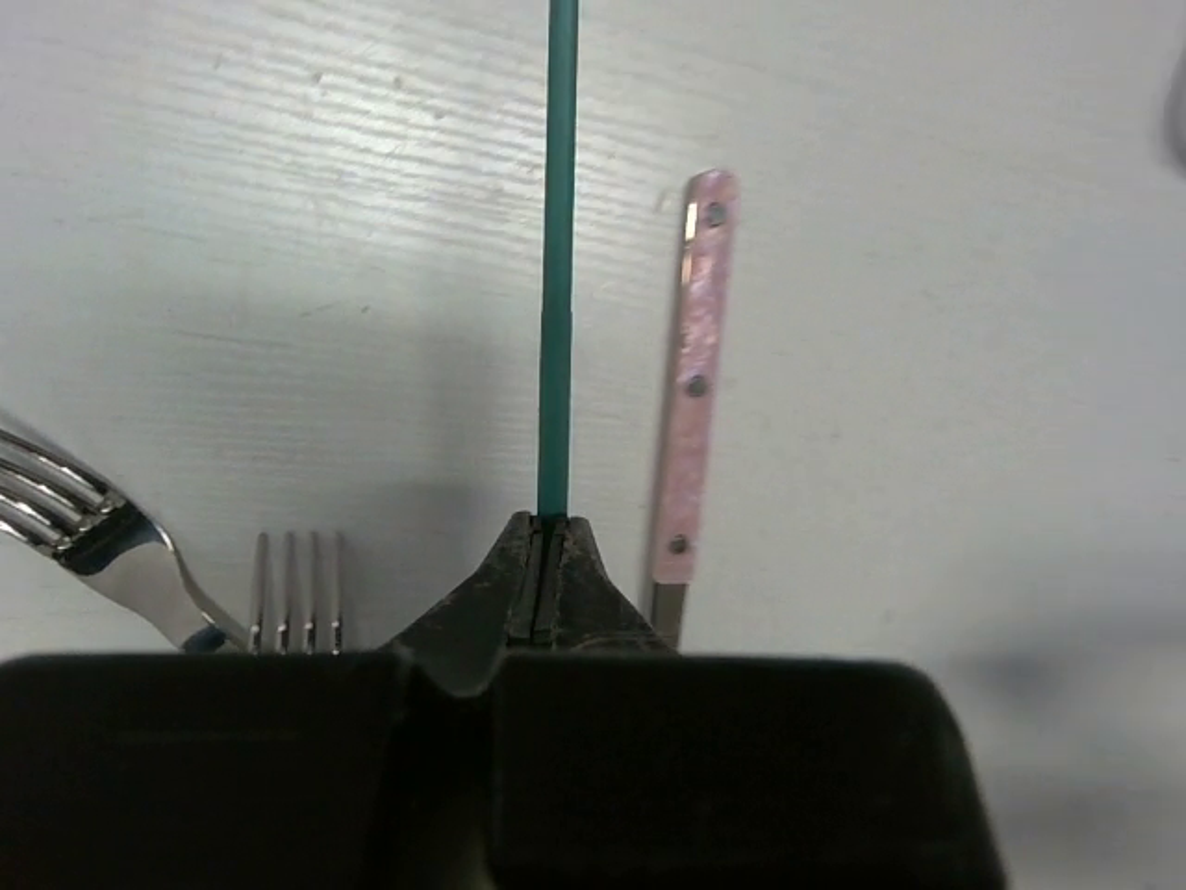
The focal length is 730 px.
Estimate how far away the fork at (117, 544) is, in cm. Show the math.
Physical size ~ 2.4 cm
Opposite edges: (90, 587), (140, 510)
Size in the image = sqrt((140 - 90)**2 + (587 - 510)**2) = 92 px
Depth = focal length * physical size / size in the image = 730 * 2.4 / 92 = 19.0 cm
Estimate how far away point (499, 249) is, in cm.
18.8
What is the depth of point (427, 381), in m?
0.192
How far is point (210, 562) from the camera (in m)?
0.190
